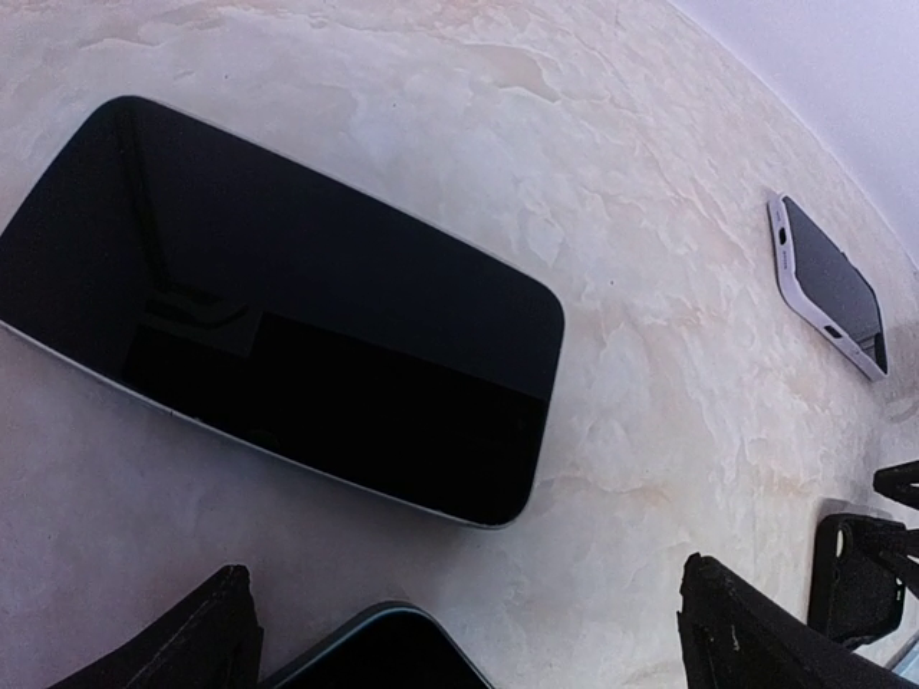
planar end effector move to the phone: 43 millimeters left and 47 millimeters up
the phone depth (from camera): 108 millimeters
